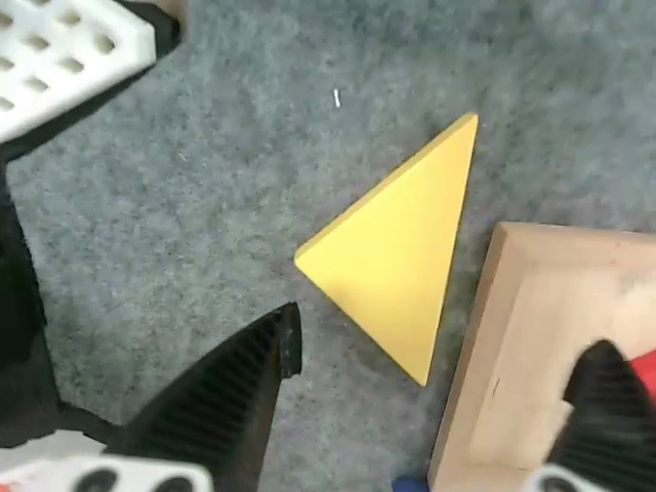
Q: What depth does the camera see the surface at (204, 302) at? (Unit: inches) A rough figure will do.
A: 7 in
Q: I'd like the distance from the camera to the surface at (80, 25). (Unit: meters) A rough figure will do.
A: 0.12 m
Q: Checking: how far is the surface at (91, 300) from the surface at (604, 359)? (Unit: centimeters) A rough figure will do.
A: 16 cm
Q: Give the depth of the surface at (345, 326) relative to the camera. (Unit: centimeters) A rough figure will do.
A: 18 cm
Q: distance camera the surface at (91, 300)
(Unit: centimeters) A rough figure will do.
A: 17 cm
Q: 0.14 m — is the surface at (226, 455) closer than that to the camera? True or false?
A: true
